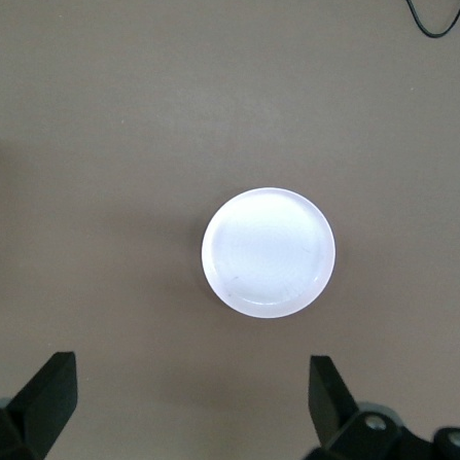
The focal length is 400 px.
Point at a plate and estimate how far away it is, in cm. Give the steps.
Position in the image: (269, 241)
Edge pixels: (202, 252), (334, 252)
Apparent size = 334 - 202 = 132 px
True size: about 18.5 cm
Distance = focal length * true size / apparent size = 400 * 18.5 / 132 = 56.1 cm
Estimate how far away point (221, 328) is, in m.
0.590
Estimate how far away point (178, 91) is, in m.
0.548
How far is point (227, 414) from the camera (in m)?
0.607
